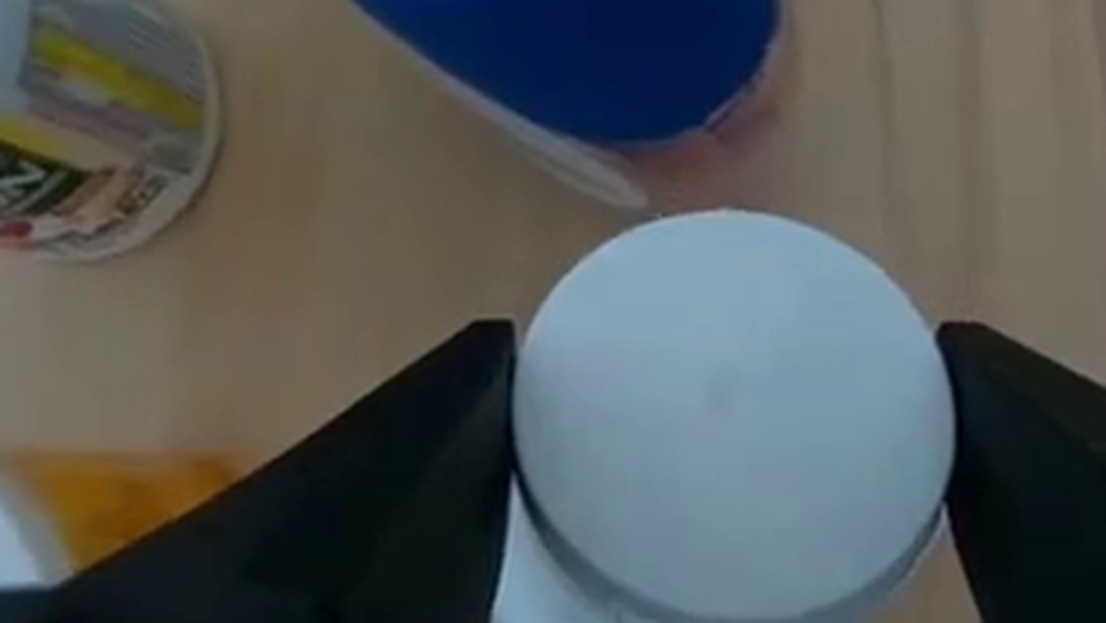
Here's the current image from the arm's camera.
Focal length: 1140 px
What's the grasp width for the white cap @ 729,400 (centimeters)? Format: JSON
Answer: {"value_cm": 3.7}
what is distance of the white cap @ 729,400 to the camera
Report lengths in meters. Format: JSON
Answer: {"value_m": 0.097}
